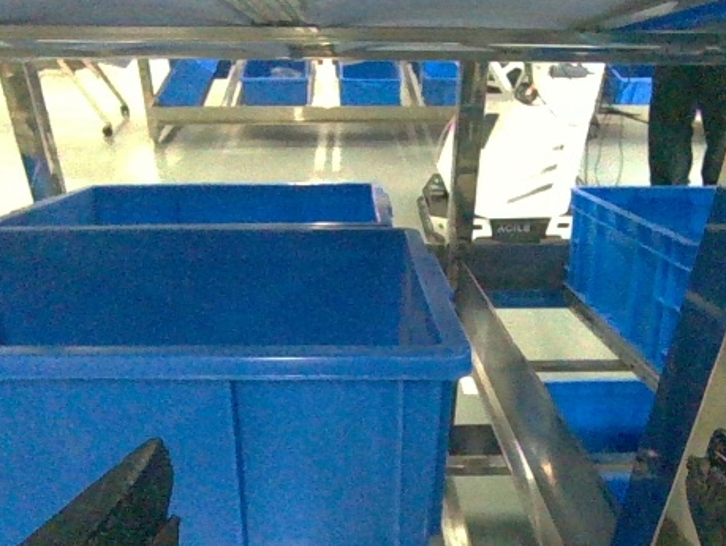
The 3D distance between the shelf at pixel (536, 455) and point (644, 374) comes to 28 cm.
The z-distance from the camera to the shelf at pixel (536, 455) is 56 cm.
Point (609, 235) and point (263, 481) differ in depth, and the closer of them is point (263, 481).
